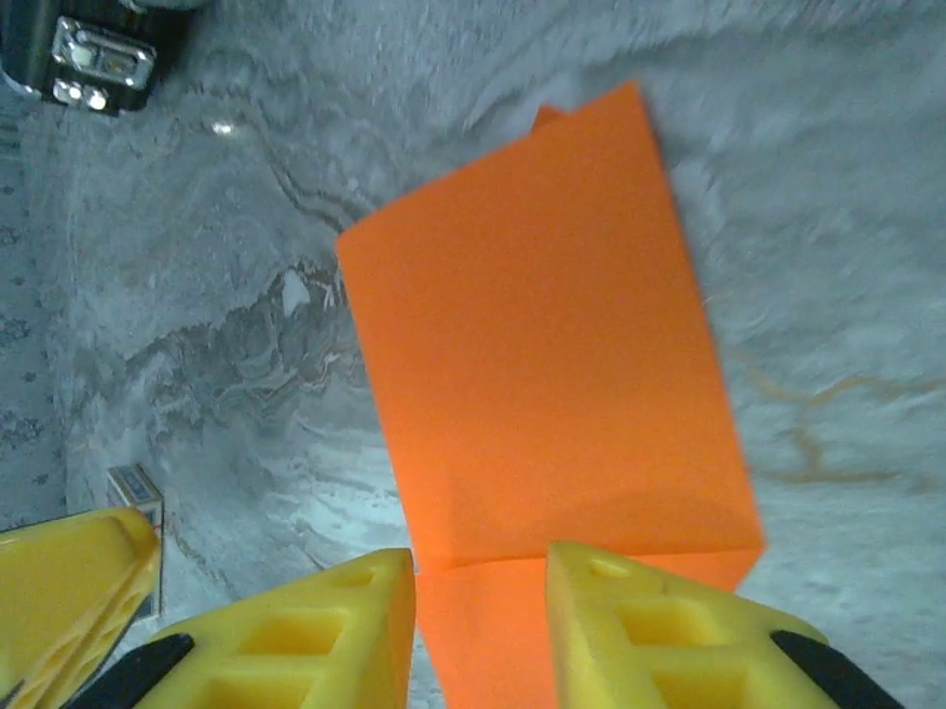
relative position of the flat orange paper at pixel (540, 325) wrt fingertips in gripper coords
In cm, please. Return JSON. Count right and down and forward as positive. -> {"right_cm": 1.5, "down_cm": -1.7, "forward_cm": 6.4}
